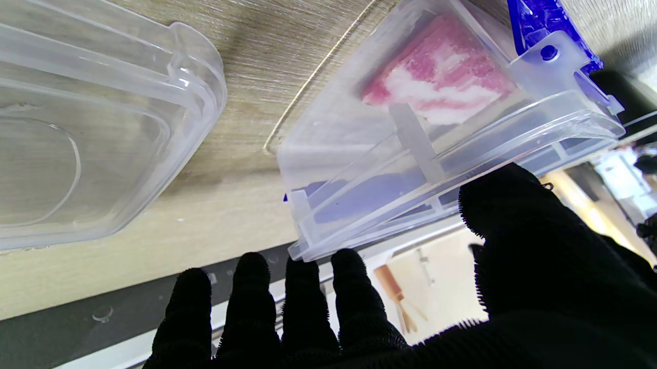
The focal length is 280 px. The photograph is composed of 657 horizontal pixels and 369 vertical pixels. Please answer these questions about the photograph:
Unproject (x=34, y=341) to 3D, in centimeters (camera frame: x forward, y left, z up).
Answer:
(31.5, 32.7, -17.9)

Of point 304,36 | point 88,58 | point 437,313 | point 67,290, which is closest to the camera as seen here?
point 88,58

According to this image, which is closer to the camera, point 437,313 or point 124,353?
point 124,353

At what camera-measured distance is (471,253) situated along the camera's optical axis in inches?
33.73

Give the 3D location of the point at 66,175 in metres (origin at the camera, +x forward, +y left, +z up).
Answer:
(0.122, 0.110, 0.005)

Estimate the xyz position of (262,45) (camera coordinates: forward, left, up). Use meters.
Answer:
(0.097, 0.019, 0.049)

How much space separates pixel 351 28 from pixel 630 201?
116.95 inches

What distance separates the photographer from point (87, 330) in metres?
0.343

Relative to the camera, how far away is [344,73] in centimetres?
12.5

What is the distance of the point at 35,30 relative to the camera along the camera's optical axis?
0.221ft

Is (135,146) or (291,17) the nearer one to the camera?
(291,17)

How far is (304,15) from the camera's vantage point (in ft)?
0.304

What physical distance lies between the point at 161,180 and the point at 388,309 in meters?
0.626

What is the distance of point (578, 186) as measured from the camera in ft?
5.619

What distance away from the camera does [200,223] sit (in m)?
0.252

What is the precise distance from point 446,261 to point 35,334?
0.842 metres

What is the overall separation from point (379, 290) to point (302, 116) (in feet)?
2.008

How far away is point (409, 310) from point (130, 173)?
687mm

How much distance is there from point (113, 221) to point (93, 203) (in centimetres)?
3.3

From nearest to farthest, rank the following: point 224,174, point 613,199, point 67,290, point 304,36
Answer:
point 304,36, point 224,174, point 67,290, point 613,199

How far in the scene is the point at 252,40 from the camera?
0.093m

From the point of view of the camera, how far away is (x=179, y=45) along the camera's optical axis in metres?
0.084
